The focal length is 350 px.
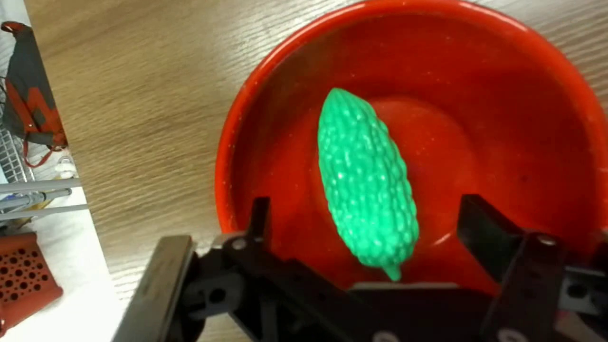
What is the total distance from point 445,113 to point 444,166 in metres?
0.03

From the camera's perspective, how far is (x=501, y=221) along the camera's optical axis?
0.437 ft

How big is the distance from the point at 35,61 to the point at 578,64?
1264 millimetres

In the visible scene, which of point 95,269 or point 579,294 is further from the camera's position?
point 95,269

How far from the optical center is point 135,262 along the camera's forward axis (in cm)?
25.2

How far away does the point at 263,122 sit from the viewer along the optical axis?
16.9 cm

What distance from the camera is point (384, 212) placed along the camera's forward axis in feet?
0.55

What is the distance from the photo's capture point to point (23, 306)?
102.9cm

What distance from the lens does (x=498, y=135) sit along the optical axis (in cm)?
16.7

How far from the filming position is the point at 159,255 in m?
0.11

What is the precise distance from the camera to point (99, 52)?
23.9 centimetres

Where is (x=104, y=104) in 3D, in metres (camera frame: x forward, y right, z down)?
(0.243, -0.140, -0.048)

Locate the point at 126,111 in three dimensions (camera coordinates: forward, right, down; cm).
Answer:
(23.9, -12.3, -4.2)

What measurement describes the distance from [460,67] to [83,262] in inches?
51.13

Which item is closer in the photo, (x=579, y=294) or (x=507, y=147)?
(x=579, y=294)

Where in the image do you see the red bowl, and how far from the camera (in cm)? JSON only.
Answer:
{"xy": [451, 128], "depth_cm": 18.1}

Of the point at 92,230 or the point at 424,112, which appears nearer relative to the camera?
the point at 424,112

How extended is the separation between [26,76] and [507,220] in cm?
129.0
